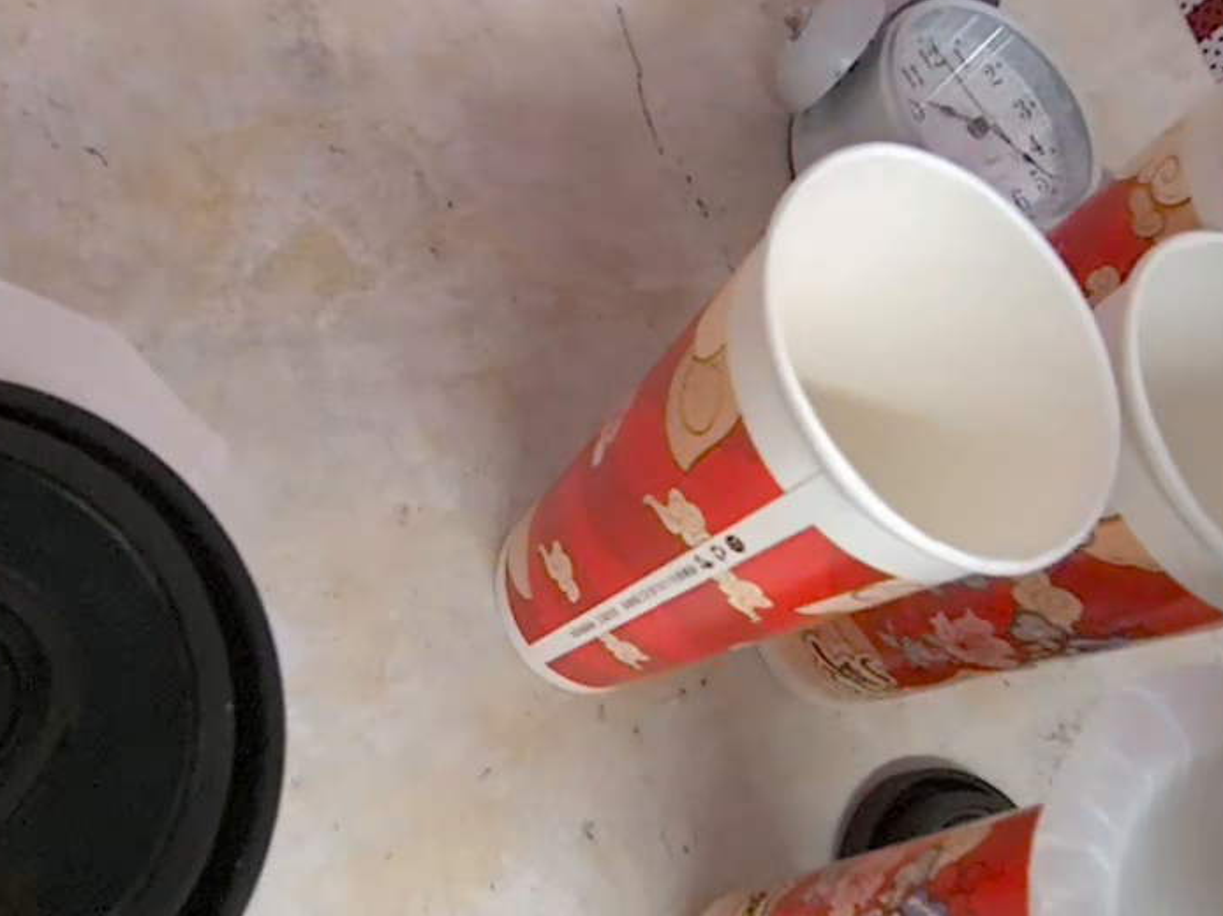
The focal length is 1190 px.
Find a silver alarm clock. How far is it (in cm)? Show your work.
Location: (908, 62)
Opposite edges: (787, 42), (1082, 113)
Size in pixels = sqrt((1082 - 787)**2 + (113 - 42)**2) = 303 px
Physical size ~ 12.7 cm
Depth = focal length * physical size / size in pixels = 1190 * 12.7 / 303 = 49.9 cm
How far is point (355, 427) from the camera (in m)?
0.380
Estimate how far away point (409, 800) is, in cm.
34.6
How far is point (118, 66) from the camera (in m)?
0.392
